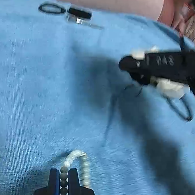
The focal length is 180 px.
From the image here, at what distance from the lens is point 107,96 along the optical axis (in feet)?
0.736

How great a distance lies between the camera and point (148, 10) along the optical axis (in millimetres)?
556

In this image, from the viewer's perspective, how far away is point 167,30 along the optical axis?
57.1cm

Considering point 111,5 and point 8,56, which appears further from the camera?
point 111,5

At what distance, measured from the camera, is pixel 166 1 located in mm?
563

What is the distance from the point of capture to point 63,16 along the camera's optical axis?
12.93 inches

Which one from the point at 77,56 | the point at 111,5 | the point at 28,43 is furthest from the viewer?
the point at 111,5

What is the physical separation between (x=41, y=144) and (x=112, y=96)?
117 millimetres

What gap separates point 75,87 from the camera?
205 millimetres

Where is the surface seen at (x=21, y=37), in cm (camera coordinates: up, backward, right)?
(9.1, -22.6, -10.5)

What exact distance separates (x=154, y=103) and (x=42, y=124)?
0.183 meters

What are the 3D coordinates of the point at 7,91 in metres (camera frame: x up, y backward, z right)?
(0.009, -0.161, -0.090)

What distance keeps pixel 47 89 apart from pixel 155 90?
0.190 m

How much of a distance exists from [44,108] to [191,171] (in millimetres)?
214

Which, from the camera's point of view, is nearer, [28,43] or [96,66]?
[28,43]

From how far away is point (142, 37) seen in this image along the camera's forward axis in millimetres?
438

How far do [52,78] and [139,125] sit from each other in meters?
0.122

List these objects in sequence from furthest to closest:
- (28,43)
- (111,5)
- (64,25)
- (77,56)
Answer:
(111,5), (64,25), (77,56), (28,43)

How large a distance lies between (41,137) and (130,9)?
0.544 metres

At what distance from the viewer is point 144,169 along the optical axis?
0.176 meters

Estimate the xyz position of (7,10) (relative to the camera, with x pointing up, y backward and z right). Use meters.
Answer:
(0.181, -0.280, -0.163)

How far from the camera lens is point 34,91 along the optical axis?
17.5 centimetres

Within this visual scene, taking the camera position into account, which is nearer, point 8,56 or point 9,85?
point 9,85
